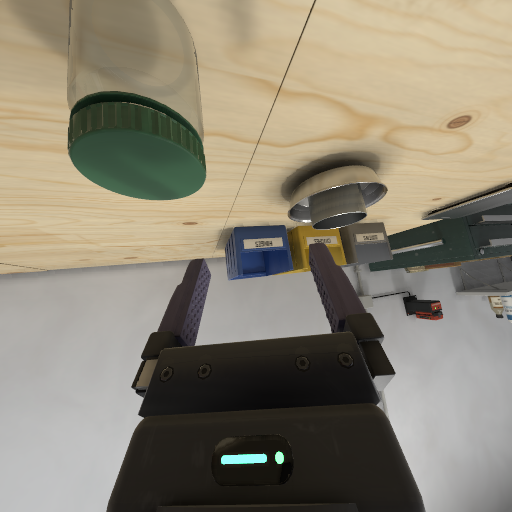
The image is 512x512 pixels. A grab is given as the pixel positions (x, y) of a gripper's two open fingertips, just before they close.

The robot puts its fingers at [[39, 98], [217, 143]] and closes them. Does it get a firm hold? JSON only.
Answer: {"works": true}

